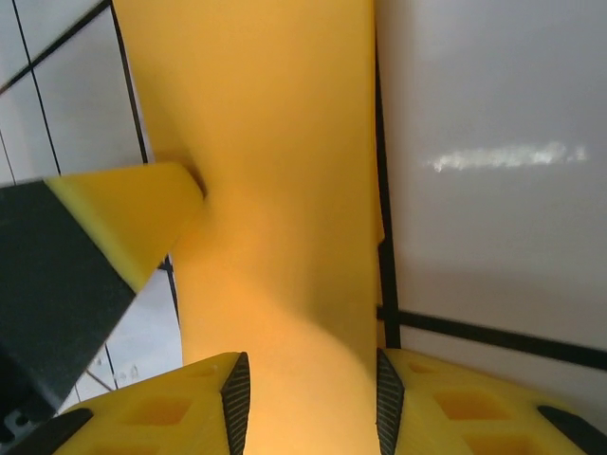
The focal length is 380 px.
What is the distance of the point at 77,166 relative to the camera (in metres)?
0.19

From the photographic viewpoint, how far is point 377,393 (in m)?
0.09

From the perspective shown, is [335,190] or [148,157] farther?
[148,157]

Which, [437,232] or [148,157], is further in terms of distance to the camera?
[148,157]

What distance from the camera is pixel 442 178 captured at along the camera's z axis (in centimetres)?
7.2

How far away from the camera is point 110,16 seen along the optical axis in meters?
0.13

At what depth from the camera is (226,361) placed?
0.268 feet

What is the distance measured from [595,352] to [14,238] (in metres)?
0.12

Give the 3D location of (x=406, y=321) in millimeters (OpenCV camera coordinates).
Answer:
(24, 21, 86)

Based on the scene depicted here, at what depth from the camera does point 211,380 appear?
74 millimetres

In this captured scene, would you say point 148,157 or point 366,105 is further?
point 148,157

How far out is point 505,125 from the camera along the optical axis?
0.06 metres

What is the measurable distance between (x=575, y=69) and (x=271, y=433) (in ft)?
0.43

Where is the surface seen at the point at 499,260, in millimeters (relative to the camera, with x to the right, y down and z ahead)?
(36, 5, 69)

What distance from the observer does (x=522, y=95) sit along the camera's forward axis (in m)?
0.06

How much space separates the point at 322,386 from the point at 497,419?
0.183 feet

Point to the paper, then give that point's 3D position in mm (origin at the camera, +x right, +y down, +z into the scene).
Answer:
(276, 142), at (-7, -23, 97)

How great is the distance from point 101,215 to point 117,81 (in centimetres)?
7.6
